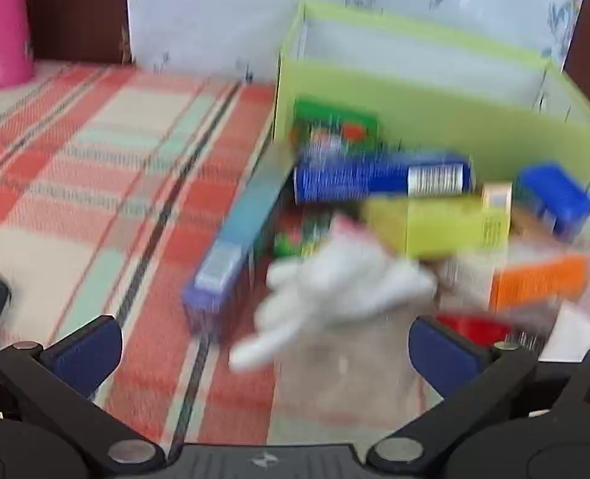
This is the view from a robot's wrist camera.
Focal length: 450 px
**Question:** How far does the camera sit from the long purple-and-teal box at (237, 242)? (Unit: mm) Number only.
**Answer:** 244

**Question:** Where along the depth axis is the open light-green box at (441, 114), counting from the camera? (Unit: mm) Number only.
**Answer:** 308

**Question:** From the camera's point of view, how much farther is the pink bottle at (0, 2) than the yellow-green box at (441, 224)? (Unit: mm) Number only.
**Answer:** 123

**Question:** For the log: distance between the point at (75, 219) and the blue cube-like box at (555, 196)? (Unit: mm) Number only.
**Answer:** 339

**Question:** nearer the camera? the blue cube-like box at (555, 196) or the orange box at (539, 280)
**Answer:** orange box

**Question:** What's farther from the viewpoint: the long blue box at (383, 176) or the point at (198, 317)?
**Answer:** long blue box at (383, 176)

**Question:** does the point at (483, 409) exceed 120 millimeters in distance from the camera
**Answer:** no

